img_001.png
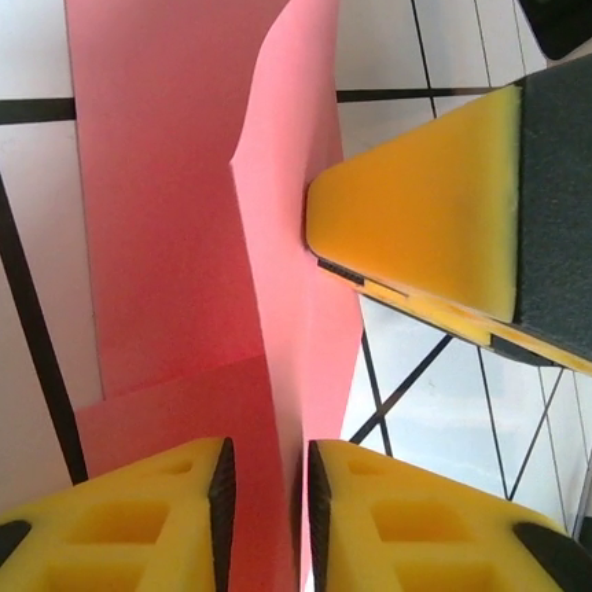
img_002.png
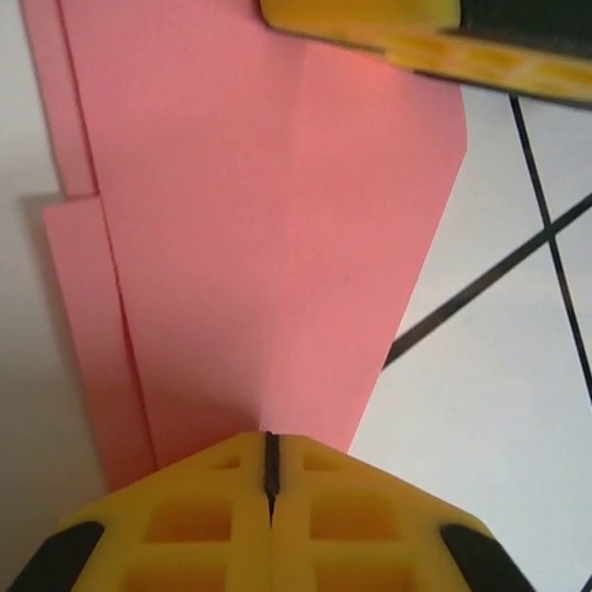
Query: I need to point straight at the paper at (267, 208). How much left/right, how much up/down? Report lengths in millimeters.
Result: 1 mm to the left / 38 mm up
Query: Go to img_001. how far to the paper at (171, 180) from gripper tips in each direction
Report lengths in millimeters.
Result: 21 mm to the left / 38 mm up / 40 mm forward
